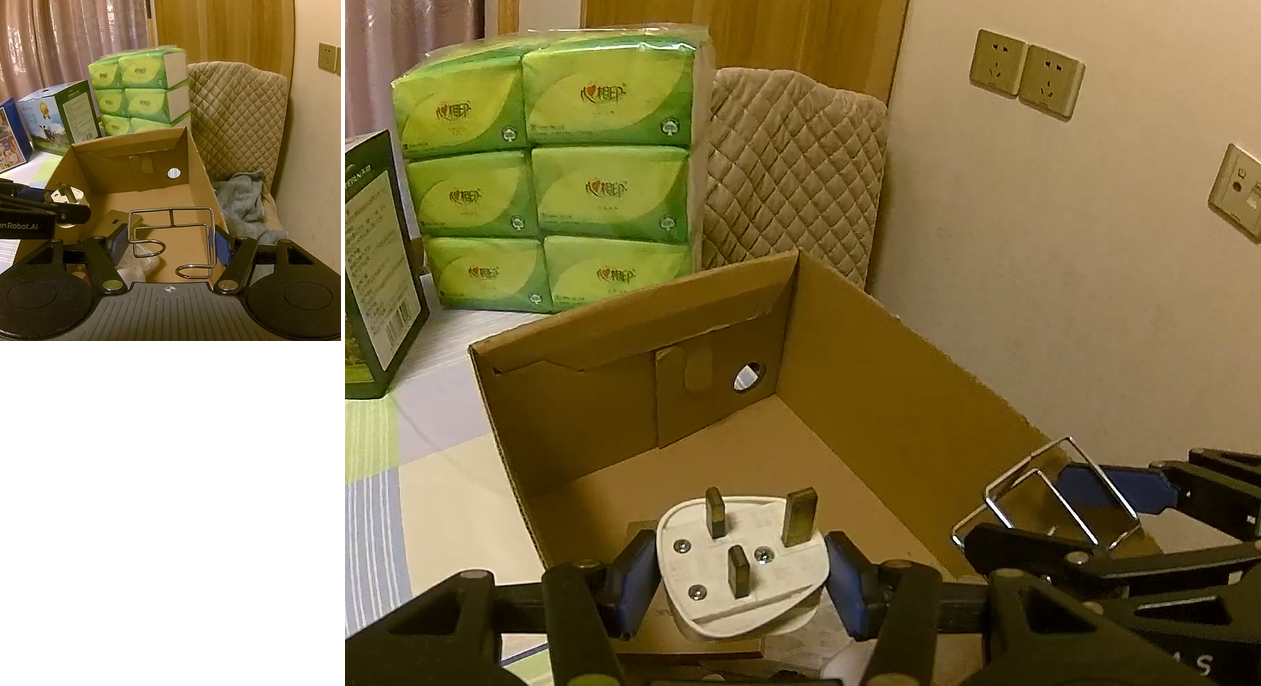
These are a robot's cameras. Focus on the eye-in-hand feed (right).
Tell me how far it is between the checked bed cover at column 345, row 476 and the open cardboard box at column 865, row 393. Measure in millimetres.
Answer:
~385 mm
What gripper opening do I need for the white three-pin plug at column 738, row 565, in millimetres?
Answer:
~45 mm
I want to know how far the white three-pin plug at column 738, row 565 is from the camera. Measure in millimetres.
Answer:
~120 mm
